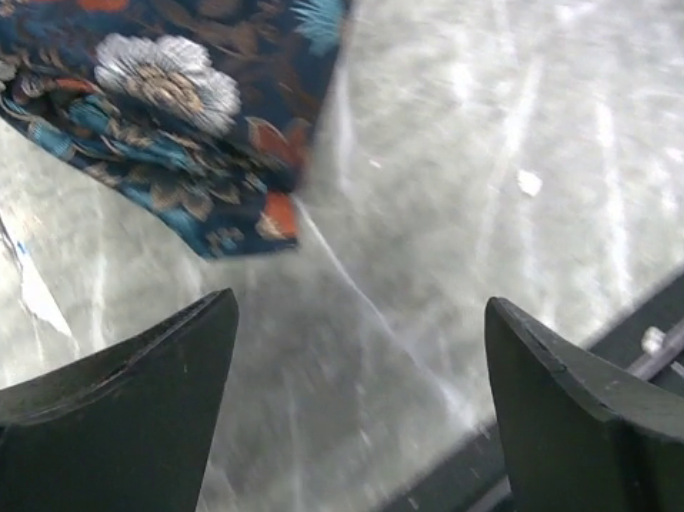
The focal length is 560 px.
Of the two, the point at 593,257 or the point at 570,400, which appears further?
the point at 593,257

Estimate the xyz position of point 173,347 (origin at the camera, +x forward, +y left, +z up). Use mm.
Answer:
(110, 32, -18)

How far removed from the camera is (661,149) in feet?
0.83

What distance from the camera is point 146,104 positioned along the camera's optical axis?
0.11 metres

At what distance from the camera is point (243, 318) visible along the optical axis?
18.3cm

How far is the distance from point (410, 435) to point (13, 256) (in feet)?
0.46

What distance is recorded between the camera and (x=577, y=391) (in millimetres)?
84

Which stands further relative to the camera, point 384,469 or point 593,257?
point 593,257

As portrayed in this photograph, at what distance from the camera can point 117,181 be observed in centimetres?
16.3

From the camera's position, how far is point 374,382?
0.648ft

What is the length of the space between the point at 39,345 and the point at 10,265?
0.02 metres

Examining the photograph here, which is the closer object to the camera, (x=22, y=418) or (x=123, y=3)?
(x=22, y=418)

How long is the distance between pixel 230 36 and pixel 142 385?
7.2cm

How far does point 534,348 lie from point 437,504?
0.12 m

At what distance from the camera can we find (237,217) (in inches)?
6.71

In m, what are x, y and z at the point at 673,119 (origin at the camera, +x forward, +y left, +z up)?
(0.258, -0.161, 0.067)

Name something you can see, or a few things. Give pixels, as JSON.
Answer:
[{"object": "tie", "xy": [154, 53]}]

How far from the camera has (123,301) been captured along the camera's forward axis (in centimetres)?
17.1
